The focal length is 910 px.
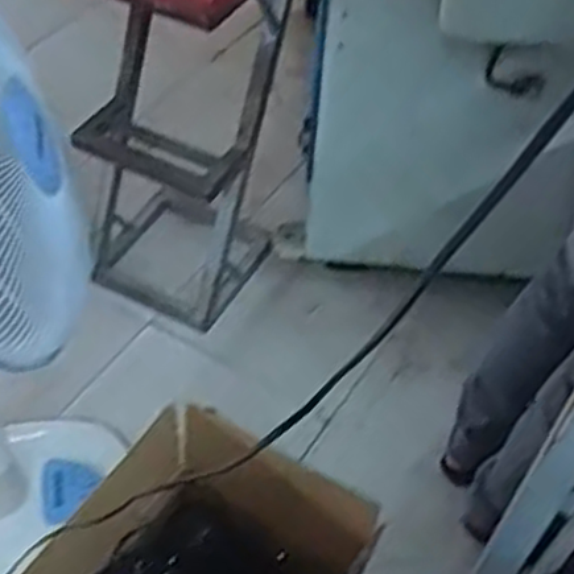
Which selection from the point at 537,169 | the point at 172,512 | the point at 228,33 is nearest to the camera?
the point at 172,512

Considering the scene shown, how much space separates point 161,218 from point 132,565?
35.73 inches

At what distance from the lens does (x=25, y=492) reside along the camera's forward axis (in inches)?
55.29

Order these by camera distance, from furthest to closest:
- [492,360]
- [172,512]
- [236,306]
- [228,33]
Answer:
[228,33] > [236,306] > [492,360] > [172,512]

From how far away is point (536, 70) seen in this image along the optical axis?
1377mm

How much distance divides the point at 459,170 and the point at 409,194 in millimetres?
92

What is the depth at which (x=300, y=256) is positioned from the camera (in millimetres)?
1775

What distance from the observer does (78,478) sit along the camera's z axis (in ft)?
4.792

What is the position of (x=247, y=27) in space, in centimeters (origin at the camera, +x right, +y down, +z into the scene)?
(-9.8, -63.5, 224.9)

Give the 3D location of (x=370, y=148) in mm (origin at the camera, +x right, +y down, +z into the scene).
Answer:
(135, -226, 1505)

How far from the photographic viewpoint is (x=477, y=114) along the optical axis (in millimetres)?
1449

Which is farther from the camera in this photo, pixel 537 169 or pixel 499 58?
pixel 537 169

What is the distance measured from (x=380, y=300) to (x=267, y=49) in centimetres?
52.0

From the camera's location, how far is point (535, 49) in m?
1.327

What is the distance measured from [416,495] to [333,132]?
620 millimetres

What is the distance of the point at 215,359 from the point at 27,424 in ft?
1.226

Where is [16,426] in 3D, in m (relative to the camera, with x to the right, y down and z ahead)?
(-0.468, 0.242, 1.547)

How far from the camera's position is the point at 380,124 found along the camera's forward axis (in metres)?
1.461

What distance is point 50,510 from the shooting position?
4.636 feet

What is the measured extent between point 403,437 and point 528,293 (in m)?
0.428

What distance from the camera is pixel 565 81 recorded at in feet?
4.550

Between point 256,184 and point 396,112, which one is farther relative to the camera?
point 256,184

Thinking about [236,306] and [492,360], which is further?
[236,306]
